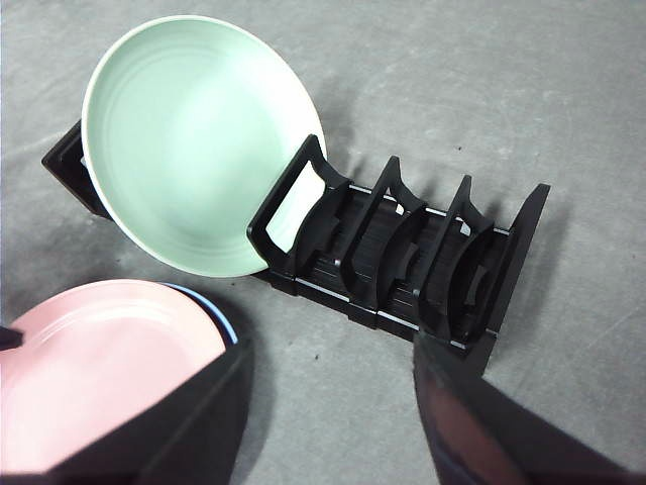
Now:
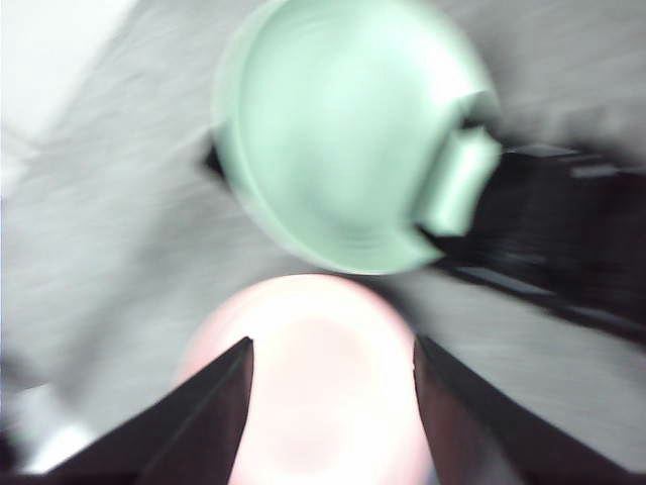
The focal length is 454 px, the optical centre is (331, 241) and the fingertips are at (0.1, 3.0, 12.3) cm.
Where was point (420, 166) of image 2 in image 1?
[269, 189]
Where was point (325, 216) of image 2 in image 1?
[174, 225]
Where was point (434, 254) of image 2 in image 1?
[263, 264]
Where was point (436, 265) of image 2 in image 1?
[260, 275]
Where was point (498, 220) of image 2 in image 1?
[317, 240]
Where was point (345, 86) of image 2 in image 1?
[204, 112]
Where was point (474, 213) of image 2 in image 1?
[299, 233]
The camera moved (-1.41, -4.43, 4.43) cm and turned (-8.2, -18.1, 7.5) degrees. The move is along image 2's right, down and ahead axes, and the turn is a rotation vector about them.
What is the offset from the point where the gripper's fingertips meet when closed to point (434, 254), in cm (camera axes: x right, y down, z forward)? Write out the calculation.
In image 1: (263, 264)
Lens distortion: small
With the camera's turn undone = (263, 264) rotated by (8.2, 18.1, -7.5) degrees = (407, 198)
Disparity in y = 198 - 254 = -56 px
Pixels from centre = 198 - 241 = -43 px
Depth = (focal length * move down - pixels from centre * move ahead) / disparity = (454 * (-4.43) - (-43) * 4.43) / (-56) = (-2011.22 - (-190.49)) / (-56) = -1820.73 / (-56) = 32.5 cm
Right of the camera = (x - centre x) * depth / focal length = (434 - 331) * 32.5 / 454 = 7.4 cm
Down from the camera = (y - centre y) * depth / focal length = (254 - 241) * 32.5 / 454 = 0.9 cm
Offset = (right, down, depth) - fingertips = (7.4, 0.9, 32.5) - (0.1, 3.0, 12.3) = (7.3, -2.1, 20.2) cm
Would the fingertips close on that exact spot? no
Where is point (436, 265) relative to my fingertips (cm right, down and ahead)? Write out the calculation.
In image 1: (260, 275)
Lens distortion: small
With the camera's turn undone = (260, 275) rotated by (8.2, 18.1, -7.5) degrees = (405, 209)
Disparity in y = 209 - 265 = -56 px
Pixels from centre = 209 - 241 = -32 px
Depth = (focal length * move down - pixels from centre * move ahead) / disparity = (454 * (-4.43) - (-32) * 4.43) / (-56) = (-2011.22 - (-141.76)) / (-56) = -1869.46 / (-56) = 33.4 cm
Right of the camera = (x - centre x) * depth / focal length = (436 - 331) * 33.4 / 454 = 7.7 cm
Down from the camera = (y - centre y) * depth / focal length = (265 - 241) * 33.4 / 454 = 1.8 cm
Offset = (right, down, depth) - fingertips = (7.7, 1.8, 33.4) - (0.1, 3.0, 12.3) = (7.6, -1.2, 21.1) cm
Would the fingertips close on that exact spot? no
